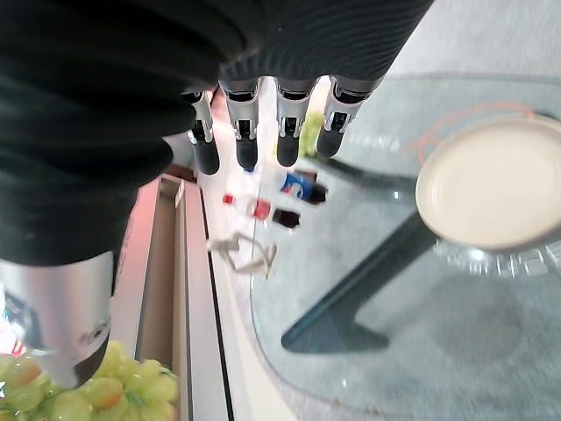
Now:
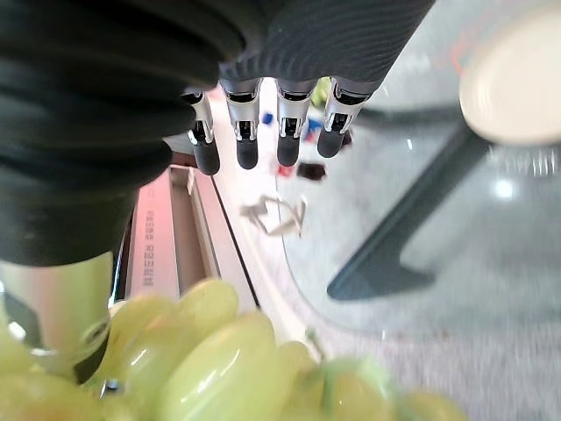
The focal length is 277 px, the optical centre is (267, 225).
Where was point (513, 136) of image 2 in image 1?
[452, 233]
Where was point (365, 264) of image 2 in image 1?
[320, 320]
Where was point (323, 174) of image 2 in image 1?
[297, 223]
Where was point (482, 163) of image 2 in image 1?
[427, 249]
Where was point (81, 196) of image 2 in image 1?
on the gripper
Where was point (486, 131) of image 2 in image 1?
[431, 223]
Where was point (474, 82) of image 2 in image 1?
[427, 178]
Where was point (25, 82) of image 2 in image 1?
on the gripper
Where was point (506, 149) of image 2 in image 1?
[447, 242]
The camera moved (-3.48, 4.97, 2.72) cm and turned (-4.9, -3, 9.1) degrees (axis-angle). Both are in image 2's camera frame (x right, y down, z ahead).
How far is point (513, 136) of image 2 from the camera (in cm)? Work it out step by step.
In image 1: (452, 233)
Lens distortion: small
Without the rotation = (452, 233) rotated by (4.9, 3, -9.1) degrees = (472, 177)
Shift in x = 472 - 513 = -41 px
Pixels from centre = 472 - 267 = 205 px
Depth = (focal length * move right - pixels from centre * move ahead) / shift = (277 * (-3.48) - 205 * 2.72) / (-41) = (-963.96 - 557.6) / (-41) = -1521.56 / (-41) = 37.1 cm
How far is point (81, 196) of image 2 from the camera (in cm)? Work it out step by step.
In image 1: it moves with the camera, so can't triangulate
Estimated depth ~ 5.1 cm
